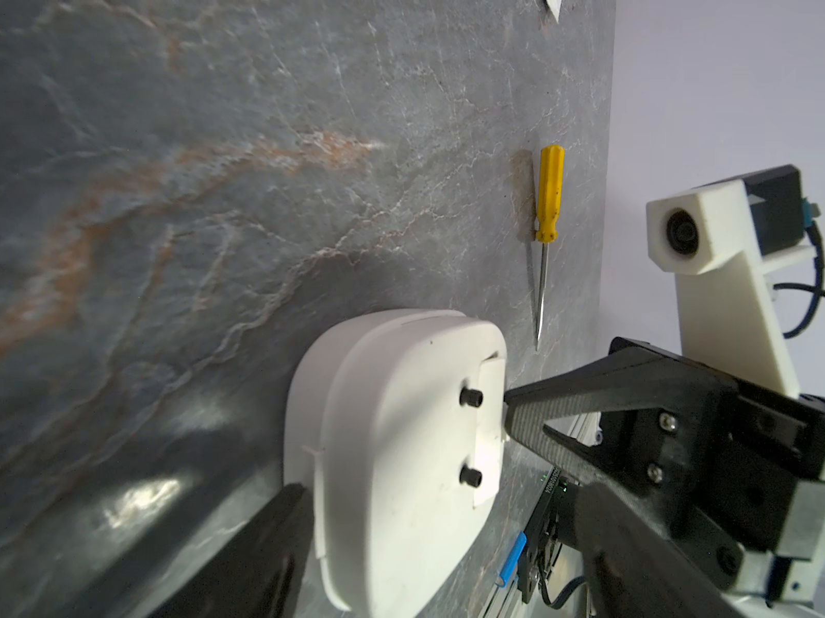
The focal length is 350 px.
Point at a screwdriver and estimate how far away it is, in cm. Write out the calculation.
Position in the image: (554, 155)
Opposite edges: (537, 349), (553, 145)
Apparent span = sqrt((553 - 537)^2 + (349 - 145)^2) = 205 px
Real span ≈ 15.8 cm
Distance = focal length * real span / apparent span = 350 * 15.8 / 205 = 27.0 cm
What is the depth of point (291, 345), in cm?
11.0
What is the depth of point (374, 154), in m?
0.131
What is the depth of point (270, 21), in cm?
9.6
